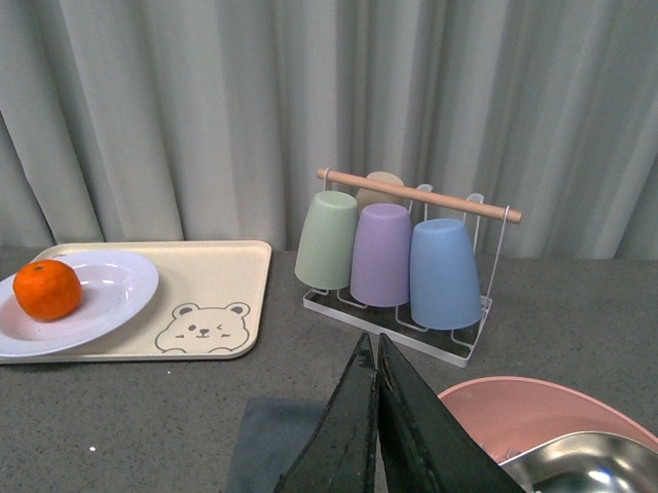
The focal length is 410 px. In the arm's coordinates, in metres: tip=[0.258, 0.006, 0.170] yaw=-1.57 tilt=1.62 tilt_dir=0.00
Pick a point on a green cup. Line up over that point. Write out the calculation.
Green cup: at (323, 267)
Where the gripper would land: below the image
Offset right in the image ≈ -0.019 m
Offset up in the image ≈ 0.354 m
Image right, in the arm's axes = (cos(yaw), sin(yaw)) = (cos(-1.57), sin(-1.57)) = (0.001, -1.000)
Image up, in the arm's axes = (-sin(yaw), cos(yaw)) = (1.000, 0.001)
Move = offset right × image right + offset up × image up = -0.019 × (0.001, -1.000) + 0.354 × (1.000, 0.001) = (0.354, 0.019) m
Target = tip + move = (0.258, 0.006) + (0.354, 0.019) = (0.612, 0.025) m
Distance to move = √(0.354² + 0.019²) = 0.355 m
Lined up before moving (within 0.02 m)? 0.355 ≥ 0.02, so no
